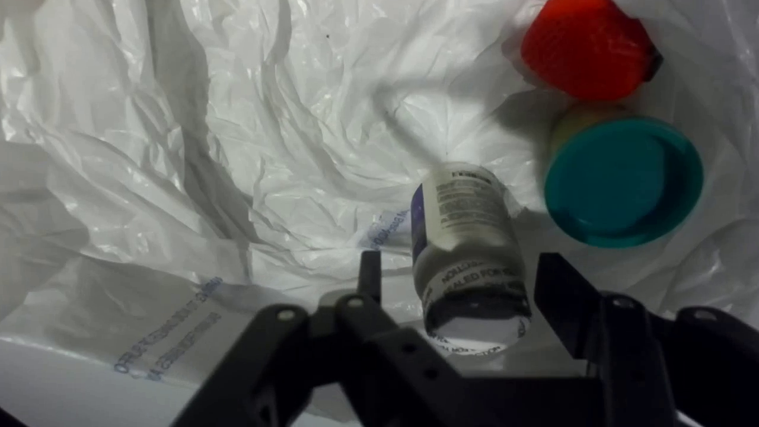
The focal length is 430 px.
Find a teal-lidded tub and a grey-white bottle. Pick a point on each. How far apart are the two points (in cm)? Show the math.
Teal-lidded tub: at (622, 178), depth ≈ 15.9 cm
Grey-white bottle: at (468, 238), depth ≈ 17.3 cm
Difference across the image ≈ 5.8 cm
Depth difference = 17.3 - 15.9 = 1.4 cm
Total distance = sqrt(difference across the image^2 + depth difference^2) = sqrt(5.8^2 + 1.4^2) = 6.0 cm
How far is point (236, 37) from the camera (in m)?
0.20
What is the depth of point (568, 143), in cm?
15.6
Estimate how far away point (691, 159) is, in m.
0.15
